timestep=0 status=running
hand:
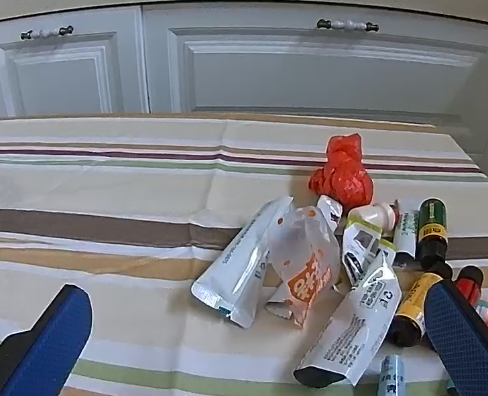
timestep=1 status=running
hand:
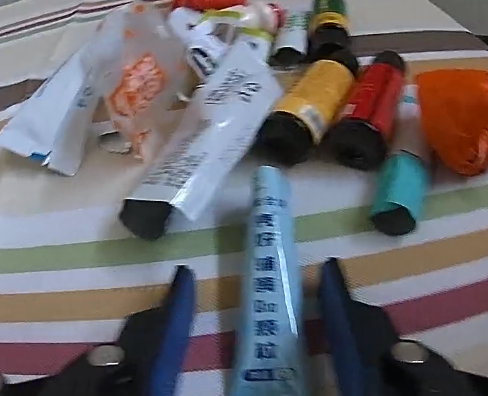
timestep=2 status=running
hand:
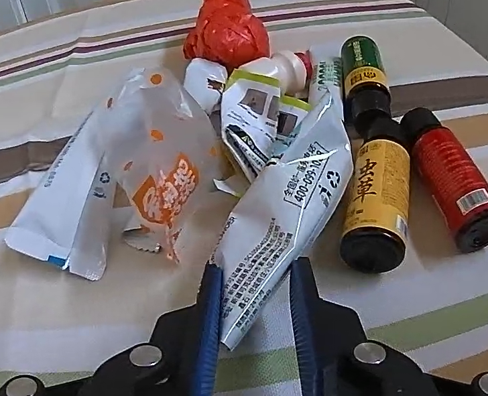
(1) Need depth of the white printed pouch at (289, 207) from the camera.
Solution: 131mm.
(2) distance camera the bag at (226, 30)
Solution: Maybe 213mm.
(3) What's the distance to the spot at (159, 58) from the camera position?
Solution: Approximately 271mm.
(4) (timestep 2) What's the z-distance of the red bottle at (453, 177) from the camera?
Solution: That's 146mm.
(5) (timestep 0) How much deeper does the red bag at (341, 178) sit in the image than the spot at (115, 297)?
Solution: About 63mm further away.
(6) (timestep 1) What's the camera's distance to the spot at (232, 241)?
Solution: Depth: 142mm.
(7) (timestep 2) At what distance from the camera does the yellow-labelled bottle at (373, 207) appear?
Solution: It's roughly 138mm from the lens.
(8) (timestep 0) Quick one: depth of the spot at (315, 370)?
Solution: That's 195mm.
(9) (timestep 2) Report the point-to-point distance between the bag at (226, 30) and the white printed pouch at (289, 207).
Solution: I'd say 128mm.
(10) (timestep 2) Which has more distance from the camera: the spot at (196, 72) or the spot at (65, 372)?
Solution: Probably the spot at (196, 72).
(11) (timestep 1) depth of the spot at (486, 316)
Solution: I'd say 111mm.
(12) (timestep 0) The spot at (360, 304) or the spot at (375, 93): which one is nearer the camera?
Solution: I'd say the spot at (360, 304).
